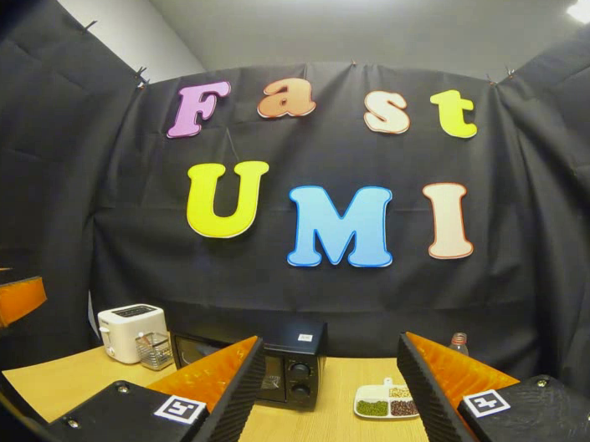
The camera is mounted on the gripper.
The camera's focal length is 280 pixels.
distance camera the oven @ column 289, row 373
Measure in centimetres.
43.6 cm.
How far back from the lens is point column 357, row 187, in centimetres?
82.9 cm.
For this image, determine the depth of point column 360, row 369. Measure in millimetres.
623 mm.
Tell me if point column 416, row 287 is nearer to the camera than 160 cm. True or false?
True.
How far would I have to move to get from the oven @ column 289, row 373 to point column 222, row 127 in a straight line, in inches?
37.6 in.
